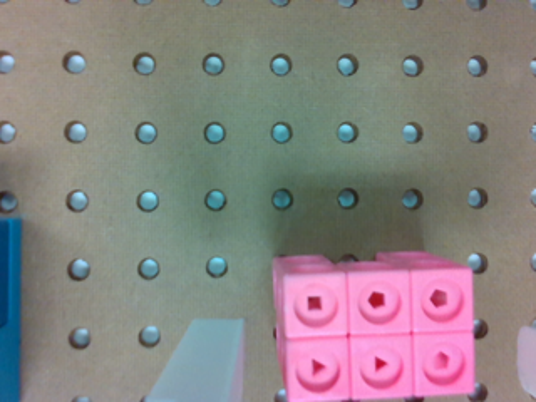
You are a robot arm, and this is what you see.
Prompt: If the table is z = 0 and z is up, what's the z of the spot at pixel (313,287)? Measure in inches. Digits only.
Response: 1.5

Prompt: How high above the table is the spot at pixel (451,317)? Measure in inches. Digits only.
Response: 1.6

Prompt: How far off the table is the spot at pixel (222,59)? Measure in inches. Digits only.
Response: 0.0

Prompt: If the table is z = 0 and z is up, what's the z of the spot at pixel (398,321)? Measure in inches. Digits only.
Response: 1.6

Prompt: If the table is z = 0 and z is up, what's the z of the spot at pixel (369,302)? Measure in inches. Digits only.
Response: 1.4

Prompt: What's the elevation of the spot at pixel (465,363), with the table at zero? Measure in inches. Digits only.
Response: 1.5

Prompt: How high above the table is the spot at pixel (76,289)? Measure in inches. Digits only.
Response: 0.0

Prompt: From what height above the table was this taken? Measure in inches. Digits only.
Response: 7.7

